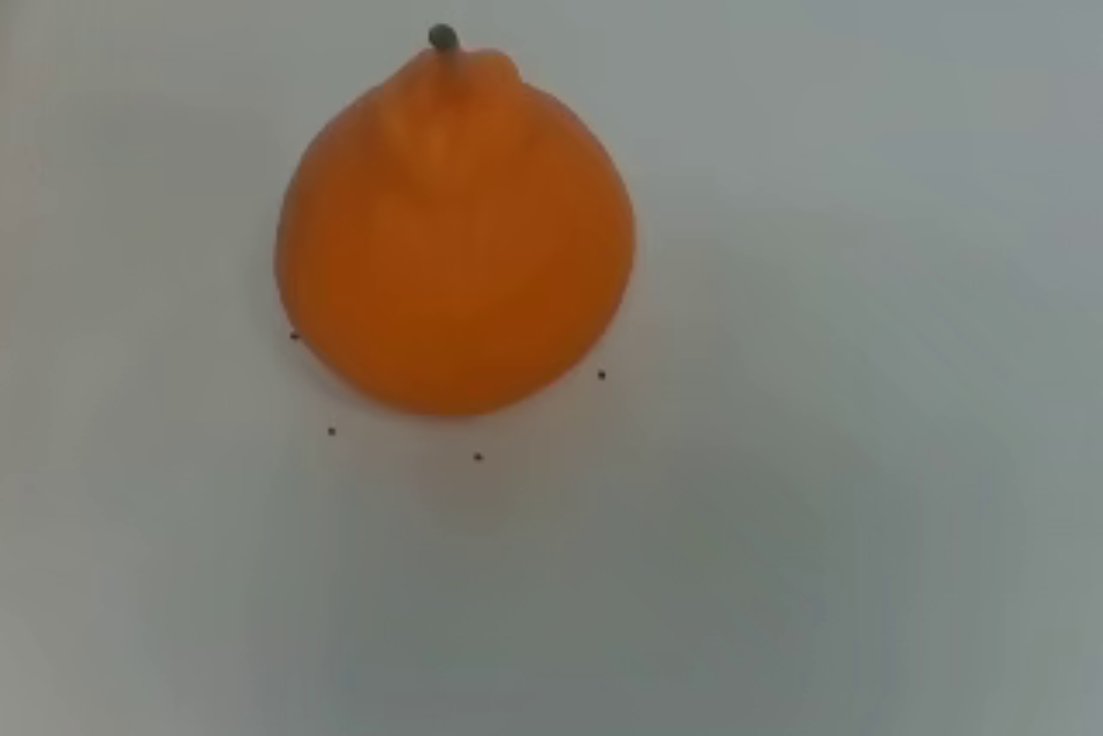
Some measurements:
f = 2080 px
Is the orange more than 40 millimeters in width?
Yes
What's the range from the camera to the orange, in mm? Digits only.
449
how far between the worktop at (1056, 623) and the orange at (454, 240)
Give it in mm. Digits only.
154
